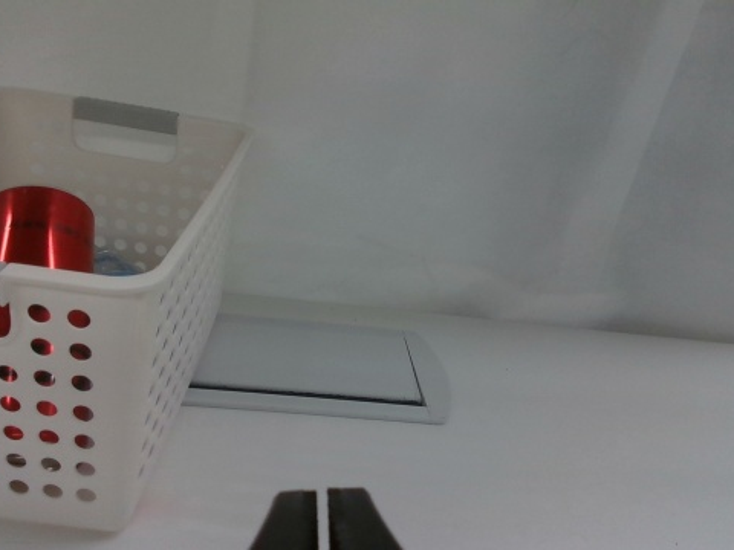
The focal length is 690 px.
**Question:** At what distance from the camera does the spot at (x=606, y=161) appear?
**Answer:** 54.8 centimetres

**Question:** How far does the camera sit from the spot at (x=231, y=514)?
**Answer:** 34.1 centimetres

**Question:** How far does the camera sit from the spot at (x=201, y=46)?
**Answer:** 46.9 centimetres

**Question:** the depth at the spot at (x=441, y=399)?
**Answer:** 44.5 centimetres

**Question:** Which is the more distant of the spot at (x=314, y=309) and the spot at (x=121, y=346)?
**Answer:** the spot at (x=314, y=309)

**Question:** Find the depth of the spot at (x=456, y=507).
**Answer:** 36.7 centimetres

